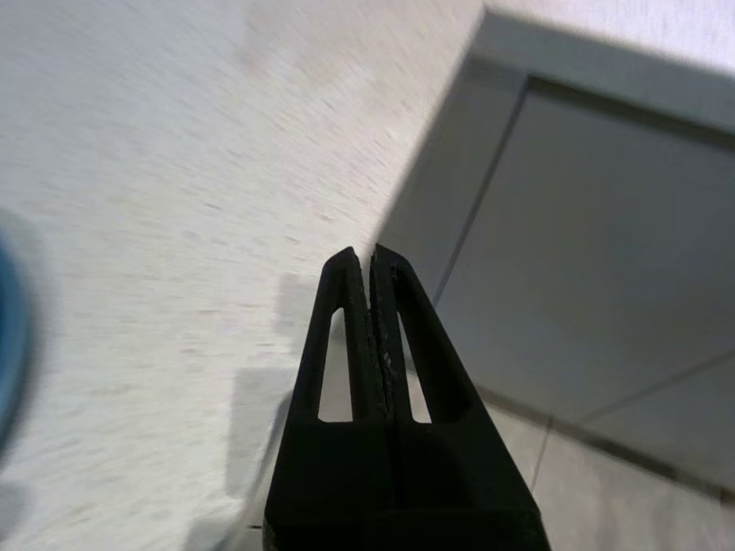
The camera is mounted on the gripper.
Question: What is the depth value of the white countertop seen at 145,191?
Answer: 272 mm

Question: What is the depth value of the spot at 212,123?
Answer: 297 mm

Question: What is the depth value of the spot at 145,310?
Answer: 239 mm

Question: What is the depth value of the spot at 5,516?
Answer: 195 mm

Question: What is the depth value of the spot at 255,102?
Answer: 306 mm

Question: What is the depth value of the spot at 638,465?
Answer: 1041 mm

